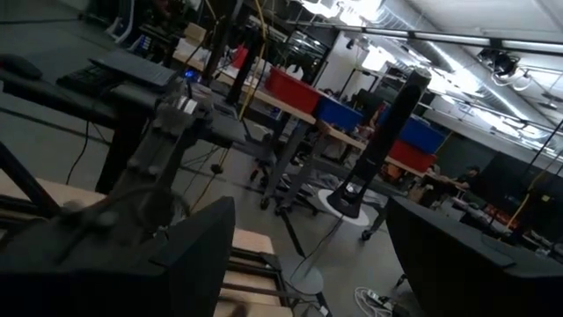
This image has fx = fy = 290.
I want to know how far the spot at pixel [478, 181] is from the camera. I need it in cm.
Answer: 252.8 cm
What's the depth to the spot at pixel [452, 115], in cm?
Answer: 547.0 cm
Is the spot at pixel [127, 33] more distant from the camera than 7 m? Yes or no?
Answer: no
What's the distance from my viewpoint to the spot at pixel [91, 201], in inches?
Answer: 28.4 in
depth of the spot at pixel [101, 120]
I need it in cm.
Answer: 91.2 cm
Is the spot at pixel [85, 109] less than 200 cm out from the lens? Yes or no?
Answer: yes
